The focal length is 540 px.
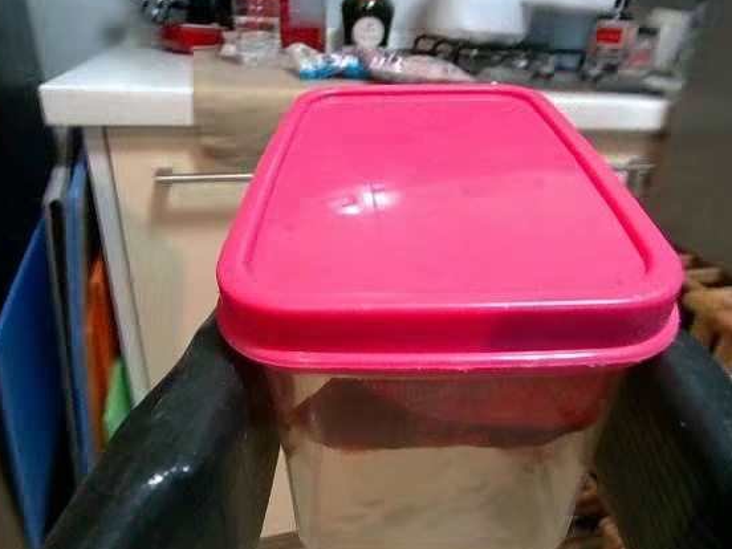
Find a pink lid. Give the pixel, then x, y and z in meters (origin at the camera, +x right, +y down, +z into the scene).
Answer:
(443, 223), at (0.011, -0.007, 0.077)

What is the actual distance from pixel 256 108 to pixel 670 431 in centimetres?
55.1

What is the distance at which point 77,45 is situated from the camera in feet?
3.119

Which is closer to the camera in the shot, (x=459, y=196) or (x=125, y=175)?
(x=459, y=196)

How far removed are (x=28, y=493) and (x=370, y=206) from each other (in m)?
0.580

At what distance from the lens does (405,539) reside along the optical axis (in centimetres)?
9.8

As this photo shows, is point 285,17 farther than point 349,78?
Yes

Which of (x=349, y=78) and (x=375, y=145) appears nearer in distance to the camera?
(x=375, y=145)

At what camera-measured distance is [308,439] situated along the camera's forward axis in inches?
3.05

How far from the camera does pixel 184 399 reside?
0.062 metres

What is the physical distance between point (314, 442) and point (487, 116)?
0.076 meters

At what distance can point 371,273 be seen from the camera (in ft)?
0.216

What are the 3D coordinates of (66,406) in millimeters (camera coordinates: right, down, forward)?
(-316, 139, 580)

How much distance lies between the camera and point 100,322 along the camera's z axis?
1.936ft

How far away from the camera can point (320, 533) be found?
0.099 meters

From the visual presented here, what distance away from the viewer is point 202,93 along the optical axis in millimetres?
546

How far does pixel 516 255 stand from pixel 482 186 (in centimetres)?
2.2

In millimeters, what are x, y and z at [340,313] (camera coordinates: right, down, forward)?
(-3, 4, 60)
